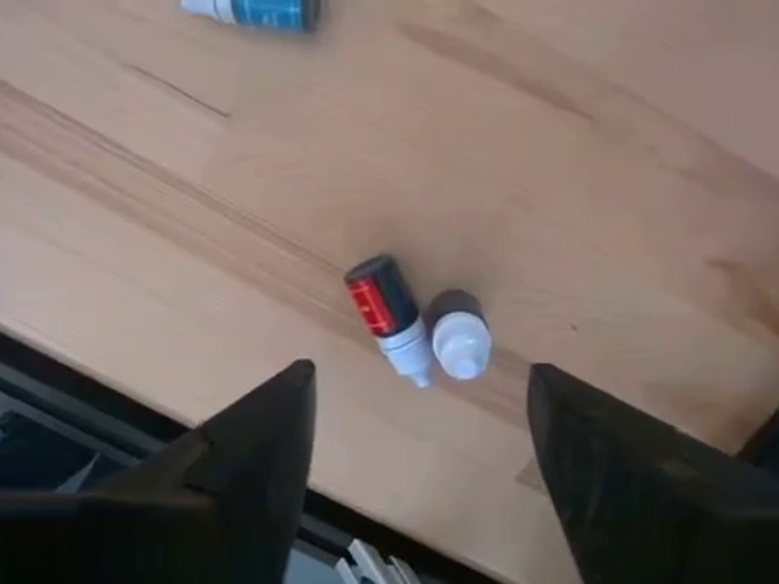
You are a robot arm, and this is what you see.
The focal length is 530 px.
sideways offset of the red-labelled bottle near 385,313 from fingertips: 0.9 centimeters to the left
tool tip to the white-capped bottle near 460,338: 5.9 centimeters
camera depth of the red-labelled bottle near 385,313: 17.8 centimeters
